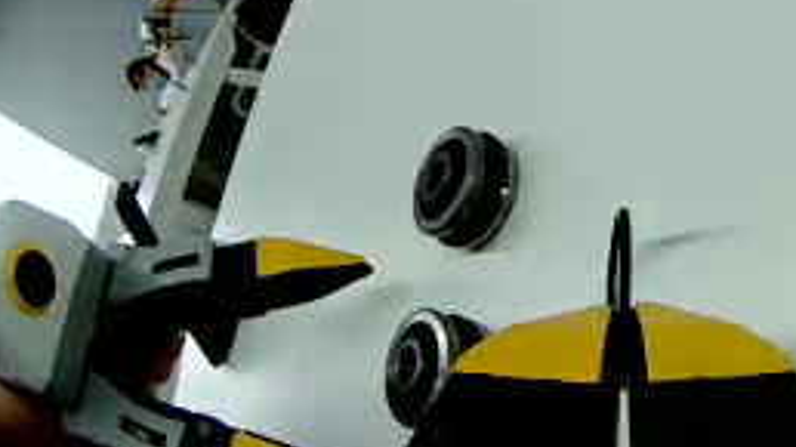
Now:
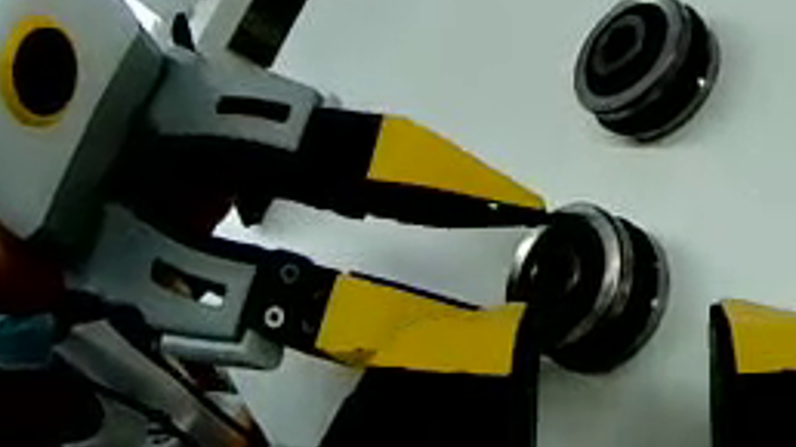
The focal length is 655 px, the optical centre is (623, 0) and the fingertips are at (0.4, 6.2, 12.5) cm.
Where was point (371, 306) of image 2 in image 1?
out of view
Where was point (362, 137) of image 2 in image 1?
[248, 258]
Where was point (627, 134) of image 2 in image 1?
[456, 245]
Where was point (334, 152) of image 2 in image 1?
[233, 273]
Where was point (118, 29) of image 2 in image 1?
[76, 245]
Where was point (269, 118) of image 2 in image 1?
[188, 265]
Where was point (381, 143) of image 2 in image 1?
[259, 258]
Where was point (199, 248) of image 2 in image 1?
[148, 408]
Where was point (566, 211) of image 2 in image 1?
[412, 319]
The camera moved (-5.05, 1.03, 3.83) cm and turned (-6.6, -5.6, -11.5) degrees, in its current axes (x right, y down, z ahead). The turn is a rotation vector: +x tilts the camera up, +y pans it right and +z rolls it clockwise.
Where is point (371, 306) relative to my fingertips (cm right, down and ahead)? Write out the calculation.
In image 1: out of view, so can't triangulate
Depth ~ 13.2 cm
Right of the camera ~ -5.8 cm
Down from the camera ~ 7.1 cm
Offset = (right, down, depth) - fingertips = (-5.8, 7.1, 13.2) - (0.4, 6.2, 12.5) = (-6.2, 0.9, 0.7) cm
Would the fingertips close on that exact spot? no
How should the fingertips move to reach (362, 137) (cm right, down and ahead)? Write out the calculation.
In image 1: (248, 258)
Lens distortion: too large to triangulate
Depth ~ 15.9 cm
Right of the camera ~ -6.8 cm
Down from the camera ~ 3.6 cm
Offset = (right, down, depth) - fingertips = (-6.8, 3.6, 15.9) - (0.4, 6.2, 12.5) = (-7.2, -2.6, 3.4) cm
Would the fingertips close on that exact spot? no
